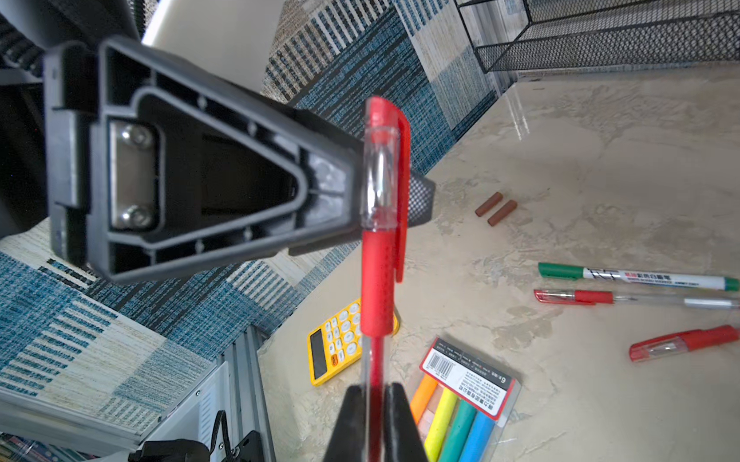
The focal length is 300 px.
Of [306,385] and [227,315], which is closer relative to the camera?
[306,385]

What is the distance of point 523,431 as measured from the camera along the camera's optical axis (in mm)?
253

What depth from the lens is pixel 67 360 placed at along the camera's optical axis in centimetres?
49.1

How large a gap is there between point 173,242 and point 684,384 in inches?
13.02

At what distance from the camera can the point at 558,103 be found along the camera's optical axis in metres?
0.493

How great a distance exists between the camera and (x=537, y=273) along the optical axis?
333 mm

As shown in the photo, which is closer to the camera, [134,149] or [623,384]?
[134,149]

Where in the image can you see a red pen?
(378, 268)

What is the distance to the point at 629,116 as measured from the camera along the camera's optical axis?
39.3 cm

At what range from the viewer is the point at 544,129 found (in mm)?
473

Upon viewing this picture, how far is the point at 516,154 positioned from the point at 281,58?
0.398m

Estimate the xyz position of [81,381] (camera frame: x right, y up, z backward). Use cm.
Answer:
(-48.7, -23.9, -51.0)

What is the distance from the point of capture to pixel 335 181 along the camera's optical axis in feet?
0.241

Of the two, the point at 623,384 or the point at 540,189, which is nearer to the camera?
the point at 623,384

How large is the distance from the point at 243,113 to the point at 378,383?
8.0cm

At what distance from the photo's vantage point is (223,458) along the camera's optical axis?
42.1 centimetres

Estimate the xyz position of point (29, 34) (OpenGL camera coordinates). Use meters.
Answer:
(-0.140, 0.075, -0.126)

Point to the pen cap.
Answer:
[379,180]

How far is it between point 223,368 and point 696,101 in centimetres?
79.4
